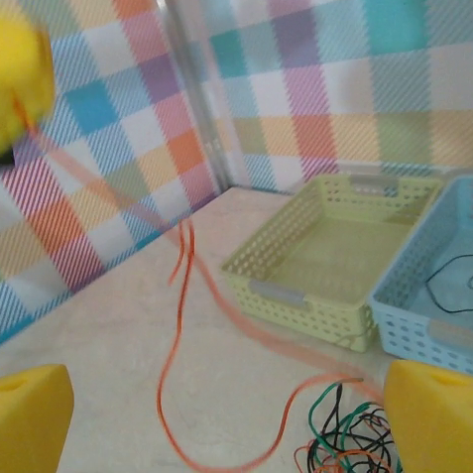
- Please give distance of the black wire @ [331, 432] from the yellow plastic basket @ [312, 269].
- Around 0.267 m.
